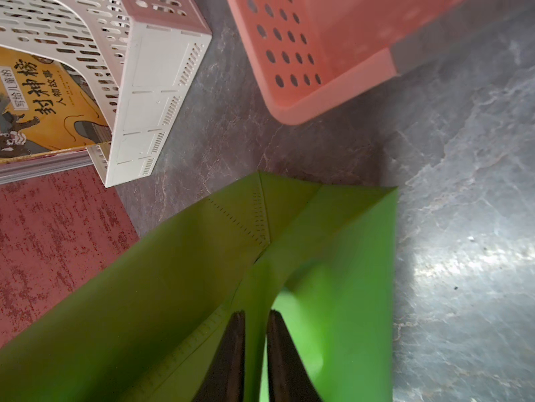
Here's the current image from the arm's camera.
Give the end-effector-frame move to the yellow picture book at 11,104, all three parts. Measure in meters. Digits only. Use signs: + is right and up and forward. (-0.295, +0.060, +0.225)
